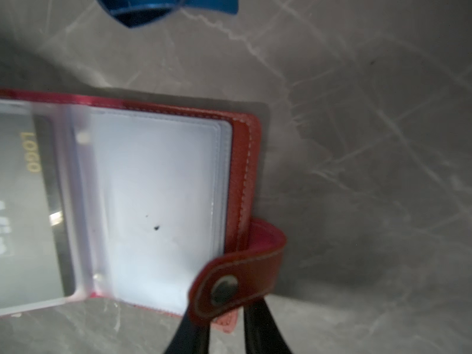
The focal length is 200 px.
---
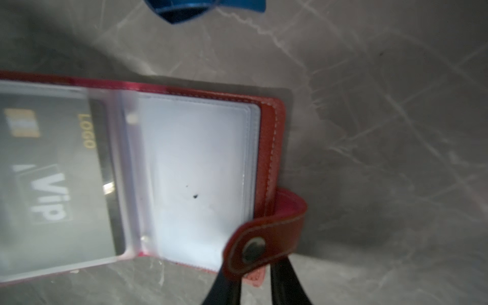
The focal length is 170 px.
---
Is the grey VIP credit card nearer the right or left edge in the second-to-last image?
left
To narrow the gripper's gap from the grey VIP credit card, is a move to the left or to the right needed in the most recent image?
left
